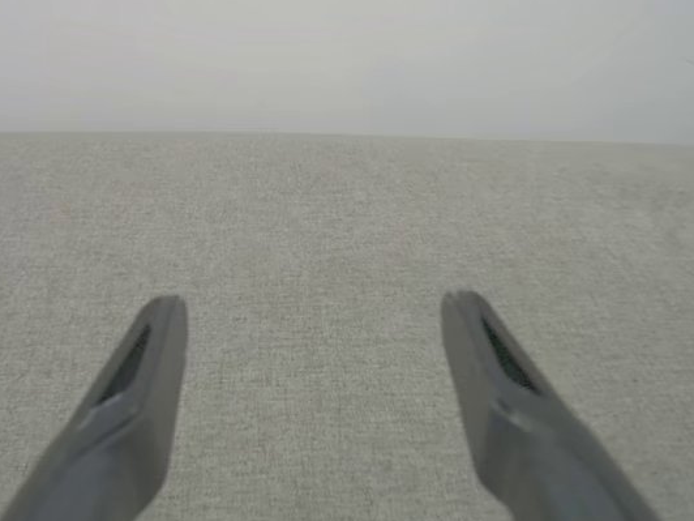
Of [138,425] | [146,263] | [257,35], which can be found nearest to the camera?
[138,425]

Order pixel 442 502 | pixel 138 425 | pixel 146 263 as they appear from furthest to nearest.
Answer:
1. pixel 146 263
2. pixel 442 502
3. pixel 138 425

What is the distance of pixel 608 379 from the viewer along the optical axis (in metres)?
0.264

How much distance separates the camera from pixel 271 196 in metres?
0.365

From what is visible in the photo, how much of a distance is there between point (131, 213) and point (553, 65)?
1.504 ft

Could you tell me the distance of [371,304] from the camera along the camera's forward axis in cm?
29.1

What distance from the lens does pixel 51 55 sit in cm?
56.1

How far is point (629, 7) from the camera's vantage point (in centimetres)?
60.4

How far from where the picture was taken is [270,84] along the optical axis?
1.982 feet

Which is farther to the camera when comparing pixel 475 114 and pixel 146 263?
pixel 475 114

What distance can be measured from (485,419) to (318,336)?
0.192 m

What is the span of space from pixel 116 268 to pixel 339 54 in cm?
36.6

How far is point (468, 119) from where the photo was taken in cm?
65.2

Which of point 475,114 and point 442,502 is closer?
point 442,502

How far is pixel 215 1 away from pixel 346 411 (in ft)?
1.428

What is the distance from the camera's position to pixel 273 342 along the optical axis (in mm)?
269

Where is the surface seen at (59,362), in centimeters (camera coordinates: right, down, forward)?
(-11.5, 4.0, 25.6)

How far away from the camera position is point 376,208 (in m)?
0.359

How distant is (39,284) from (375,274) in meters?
0.156

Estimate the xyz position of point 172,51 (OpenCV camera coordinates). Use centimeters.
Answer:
(-16.0, -19.2, 57.3)

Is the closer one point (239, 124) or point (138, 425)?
point (138, 425)

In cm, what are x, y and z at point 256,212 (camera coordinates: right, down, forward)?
(-5.0, -2.7, 35.2)

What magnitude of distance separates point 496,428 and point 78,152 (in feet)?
1.293
